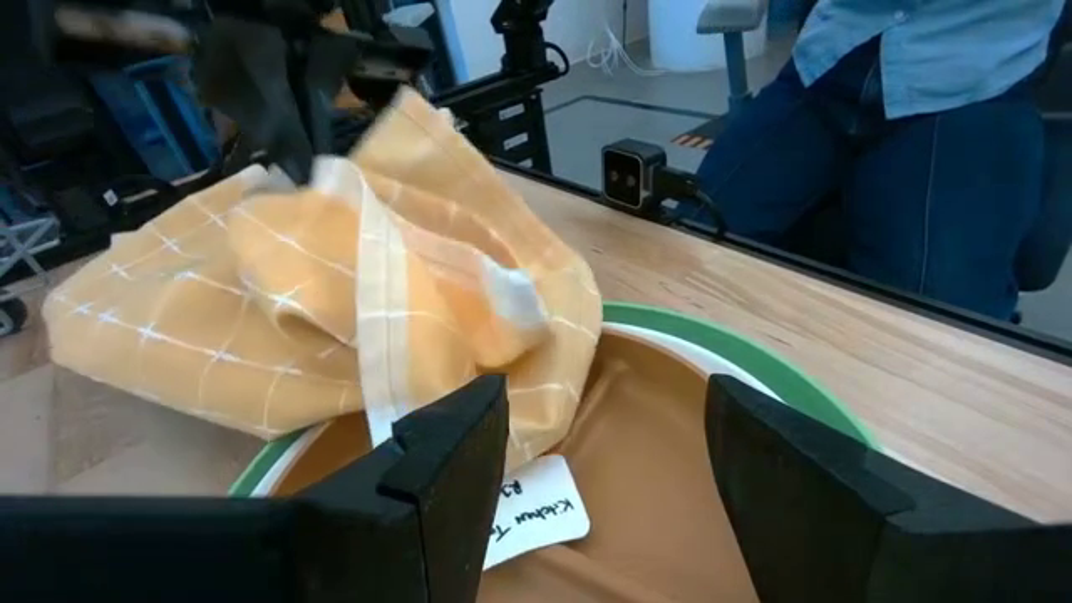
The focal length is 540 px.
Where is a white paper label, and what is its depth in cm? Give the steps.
Pixel: (541, 516)
Edge pixels: (513, 473), (537, 546)
Size in the image = √((537 - 513)² + (546 - 473)²) = 77 px
Physical size ≈ 3.1 cm
Depth = focal length × physical size / size in the image = 540 × 3.1 / 77 = 21.7 cm
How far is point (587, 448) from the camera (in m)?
0.227
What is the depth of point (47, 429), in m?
0.321
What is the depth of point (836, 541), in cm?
6.3
